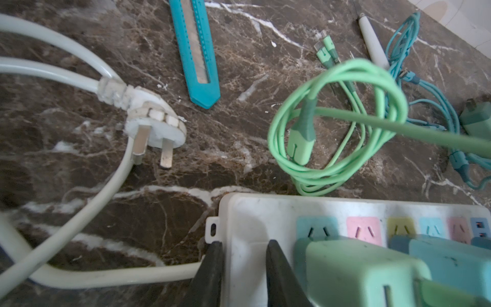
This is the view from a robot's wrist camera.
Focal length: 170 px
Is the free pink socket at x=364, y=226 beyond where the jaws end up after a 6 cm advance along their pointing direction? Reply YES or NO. NO
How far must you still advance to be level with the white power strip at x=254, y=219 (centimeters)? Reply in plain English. The forward distance from the fingertips along the gripper's axis to the white power strip at x=254, y=219 is 1.0 cm.
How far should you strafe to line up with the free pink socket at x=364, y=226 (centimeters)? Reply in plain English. The horizontal offset in the image from the tool tip to the free pink socket at x=364, y=226 is 8.8 cm right.
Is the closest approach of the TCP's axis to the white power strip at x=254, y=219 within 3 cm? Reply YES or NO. YES
